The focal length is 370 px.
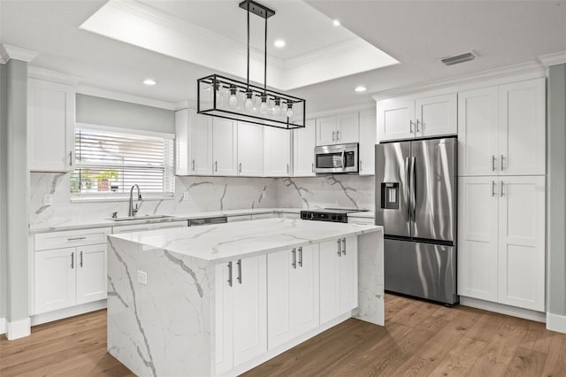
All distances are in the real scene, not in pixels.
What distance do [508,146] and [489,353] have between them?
6.37ft

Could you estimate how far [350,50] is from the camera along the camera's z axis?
3658 mm

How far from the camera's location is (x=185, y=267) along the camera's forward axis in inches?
82.6

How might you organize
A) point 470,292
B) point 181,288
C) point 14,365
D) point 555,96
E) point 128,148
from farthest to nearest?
1. point 128,148
2. point 470,292
3. point 555,96
4. point 14,365
5. point 181,288

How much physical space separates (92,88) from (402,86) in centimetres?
351

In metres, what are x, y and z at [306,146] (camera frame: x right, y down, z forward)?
(0.36, -0.65, 5.70)

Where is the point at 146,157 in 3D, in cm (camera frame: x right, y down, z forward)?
(-180, -41, 485)

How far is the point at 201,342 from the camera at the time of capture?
202cm

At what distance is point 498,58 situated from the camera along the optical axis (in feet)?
10.7

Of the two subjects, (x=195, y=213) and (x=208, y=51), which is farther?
(x=195, y=213)

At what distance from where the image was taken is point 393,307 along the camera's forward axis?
12.6ft

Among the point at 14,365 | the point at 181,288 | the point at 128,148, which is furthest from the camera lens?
the point at 128,148

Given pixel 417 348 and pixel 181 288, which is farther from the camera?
pixel 417 348

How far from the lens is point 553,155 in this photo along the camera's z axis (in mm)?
3234

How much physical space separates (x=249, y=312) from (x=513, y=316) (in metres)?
2.78

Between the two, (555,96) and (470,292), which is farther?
(470,292)

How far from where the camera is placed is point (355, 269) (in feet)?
11.1

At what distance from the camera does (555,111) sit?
322cm

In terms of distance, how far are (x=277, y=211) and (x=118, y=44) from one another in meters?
3.51

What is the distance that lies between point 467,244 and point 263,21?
2.99m

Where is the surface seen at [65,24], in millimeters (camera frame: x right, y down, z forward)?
(-1541, -1159, 2596)

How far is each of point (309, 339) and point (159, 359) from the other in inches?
49.3

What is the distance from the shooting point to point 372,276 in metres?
3.40
